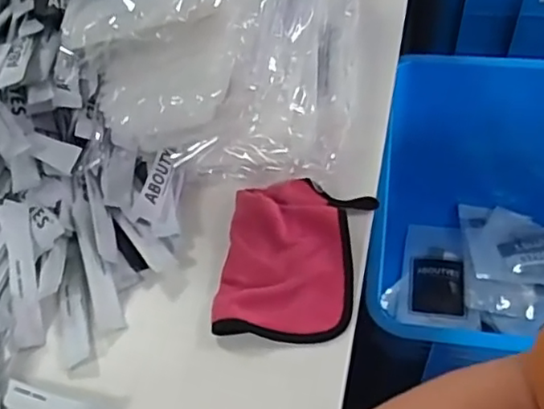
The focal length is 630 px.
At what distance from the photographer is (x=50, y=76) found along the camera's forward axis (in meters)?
0.537

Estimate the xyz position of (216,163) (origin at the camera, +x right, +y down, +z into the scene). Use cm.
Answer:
(-5.1, -3.7, 57.9)

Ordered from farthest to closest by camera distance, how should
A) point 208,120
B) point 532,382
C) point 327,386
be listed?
point 208,120, point 327,386, point 532,382

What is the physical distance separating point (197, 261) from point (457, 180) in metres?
0.597

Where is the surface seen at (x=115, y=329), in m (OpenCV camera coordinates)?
(-0.130, 0.103, 0.521)

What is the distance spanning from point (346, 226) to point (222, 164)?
127 mm

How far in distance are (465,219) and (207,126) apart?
641 millimetres

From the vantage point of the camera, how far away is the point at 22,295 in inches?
20.45

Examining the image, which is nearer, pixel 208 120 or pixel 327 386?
pixel 327 386

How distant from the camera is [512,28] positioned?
1131 millimetres

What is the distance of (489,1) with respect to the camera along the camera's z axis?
1088 millimetres

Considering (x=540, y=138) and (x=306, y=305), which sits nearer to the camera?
(x=306, y=305)

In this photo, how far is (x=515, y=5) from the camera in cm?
108.9

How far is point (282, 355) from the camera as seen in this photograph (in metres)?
0.498

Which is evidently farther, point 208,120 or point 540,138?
point 540,138

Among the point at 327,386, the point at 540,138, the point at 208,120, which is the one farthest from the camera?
the point at 540,138

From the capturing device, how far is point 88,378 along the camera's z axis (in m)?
0.496

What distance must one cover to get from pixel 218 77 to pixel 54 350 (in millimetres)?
259

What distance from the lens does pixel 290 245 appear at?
1.760ft

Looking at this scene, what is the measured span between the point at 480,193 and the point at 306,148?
56.5 cm

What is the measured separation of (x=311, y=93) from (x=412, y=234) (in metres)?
0.520

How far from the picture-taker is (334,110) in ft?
1.971

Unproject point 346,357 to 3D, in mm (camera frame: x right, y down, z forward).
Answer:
(59, 120, 495)
